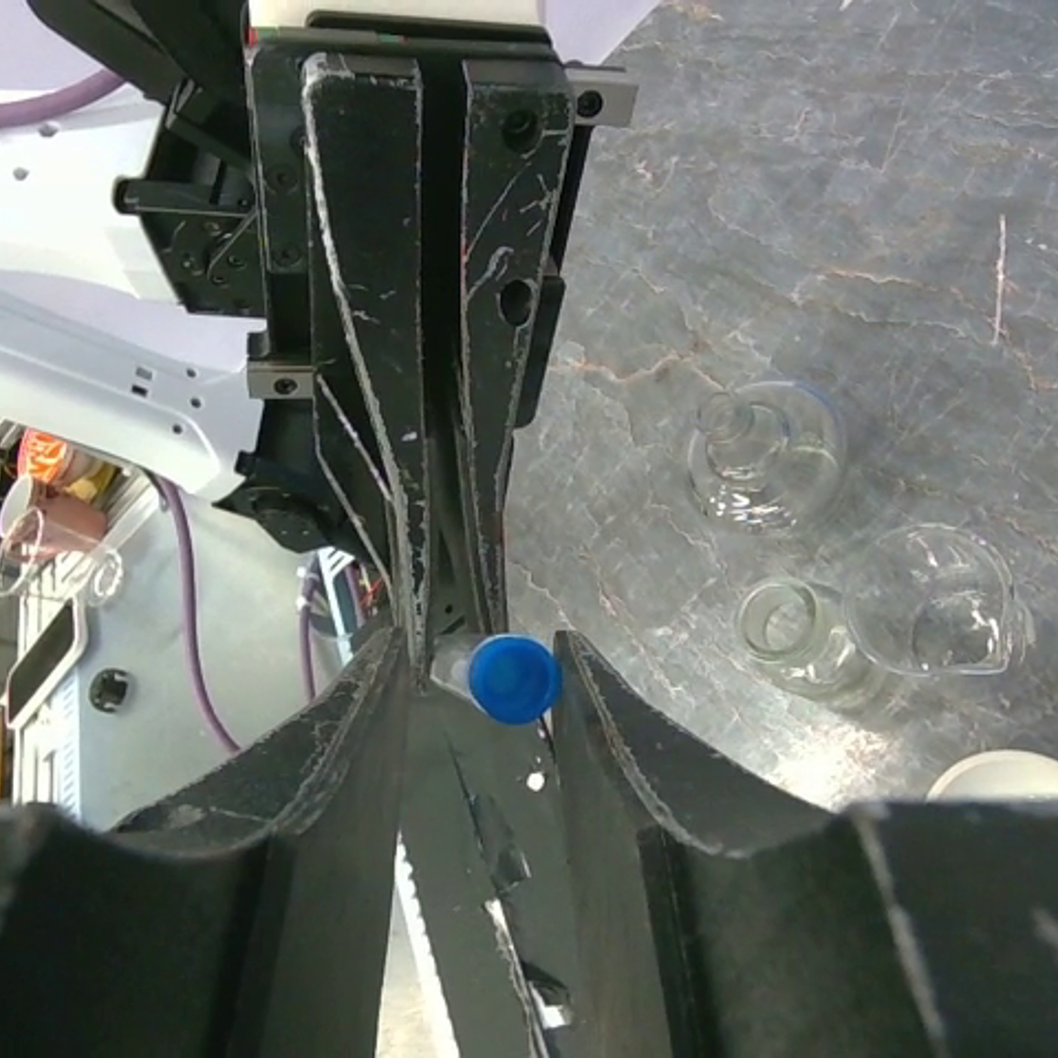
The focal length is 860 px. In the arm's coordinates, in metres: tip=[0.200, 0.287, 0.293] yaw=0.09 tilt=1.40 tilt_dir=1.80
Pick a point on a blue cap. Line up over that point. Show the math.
Blue cap: pixel (512, 677)
Going straight down, the gripper lands at: (914, 833)
Error right in the picture ~ 0.016 m (as if seen from straight overhead; perspective puts the point's pixel left of the landing spot)
Error up in the picture ~ -0.011 m (as if seen from straight overhead; perspective puts the point's pixel above the landing spot)
Picture right, in the arm's axes = (cos(yaw), sin(yaw)) = (cos(0.09), sin(0.09)) = (0.996, 0.090)
Picture up, in the arm's axes = (-sin(yaw), cos(yaw)) = (-0.090, 0.996)
Move = error right * picture right + error up * picture up = 0.016 * (0.996, 0.090) + (-0.011) * (-0.090, 0.996) = (0.017, -0.010) m
Goal = tip + move = (0.200, 0.287) + (0.017, -0.010) = (0.217, 0.277) m
Length of the move = sqrt(0.017**2 + (-0.010)**2) = 0.01972 m
Lined up already (within 0.02 m)? 0.01972 < 0.02, so yes
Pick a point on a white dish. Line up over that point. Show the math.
White dish: pixel (1003, 772)
Going straight down, the gripper lands at: (914, 833)
Error right in the picture ~ 0.040 m
Error up in the picture ~ 0.016 m
Picture right, in the arm's axes = (cos(yaw), sin(yaw)) = (cos(0.09), sin(0.09)) = (0.996, 0.090)
Picture up, in the arm's axes = (-sin(yaw), cos(yaw)) = (-0.090, 0.996)
Move = error right * picture right + error up * picture up = 0.040 * (0.996, 0.090) + 0.016 * (-0.090, 0.996) = (0.038, 0.020) m
Goal = tip + move = (0.200, 0.287) + (0.038, 0.020) = (0.238, 0.307) m
Length of the move = sqrt(0.038**2 + 0.020**2) = 0.043 m
Lined up already (within 0.02 m)? 0.043 >= 0.02, so no
